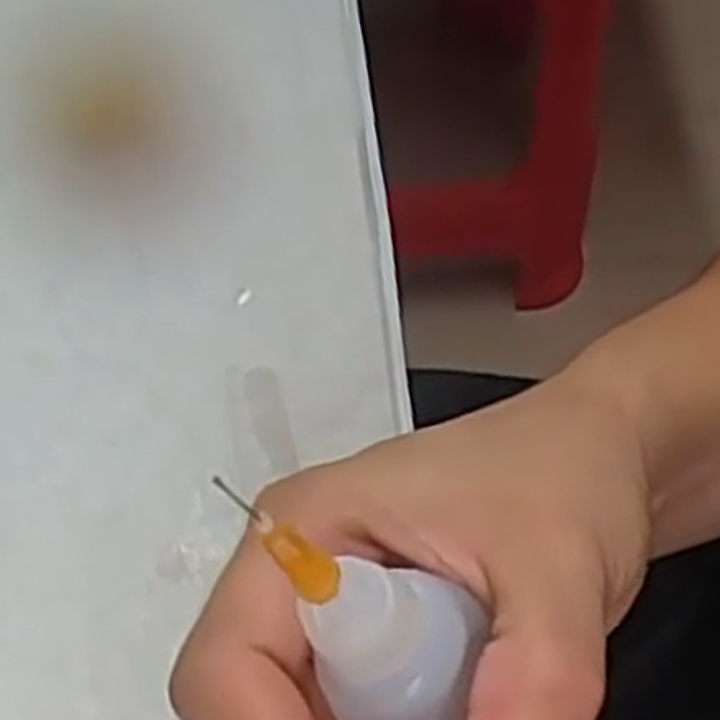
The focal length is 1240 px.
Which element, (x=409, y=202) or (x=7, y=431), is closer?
(x=7, y=431)

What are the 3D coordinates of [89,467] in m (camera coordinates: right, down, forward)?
(-0.067, 0.027, 0.308)

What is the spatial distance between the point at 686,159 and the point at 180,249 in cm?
118.6

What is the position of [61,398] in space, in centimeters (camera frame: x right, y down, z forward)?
(-7.6, 1.0, 31.8)

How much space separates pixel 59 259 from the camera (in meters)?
0.338

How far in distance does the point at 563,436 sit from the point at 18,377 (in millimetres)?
157

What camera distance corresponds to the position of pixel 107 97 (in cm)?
37.1

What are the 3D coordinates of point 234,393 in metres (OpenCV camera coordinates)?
(-0.032, 0.009, 0.317)

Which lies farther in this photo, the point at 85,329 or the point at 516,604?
the point at 85,329

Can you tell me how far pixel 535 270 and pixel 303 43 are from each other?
79.3 centimetres

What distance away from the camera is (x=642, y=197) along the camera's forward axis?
142.9cm

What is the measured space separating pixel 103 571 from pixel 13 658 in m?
0.028

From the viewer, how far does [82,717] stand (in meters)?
0.275

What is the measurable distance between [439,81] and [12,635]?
103.9 cm

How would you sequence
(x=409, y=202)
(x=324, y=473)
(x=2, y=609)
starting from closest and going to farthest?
(x=324, y=473)
(x=2, y=609)
(x=409, y=202)

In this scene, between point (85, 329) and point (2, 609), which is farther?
point (85, 329)

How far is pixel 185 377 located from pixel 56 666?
3.11 inches

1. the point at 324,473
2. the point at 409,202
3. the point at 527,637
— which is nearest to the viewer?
the point at 527,637

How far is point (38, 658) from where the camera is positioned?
0.926 feet

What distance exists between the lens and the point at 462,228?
1.091 m

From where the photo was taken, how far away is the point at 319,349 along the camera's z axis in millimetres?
325

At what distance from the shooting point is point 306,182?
355 mm

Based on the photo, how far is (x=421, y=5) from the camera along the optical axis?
1154mm
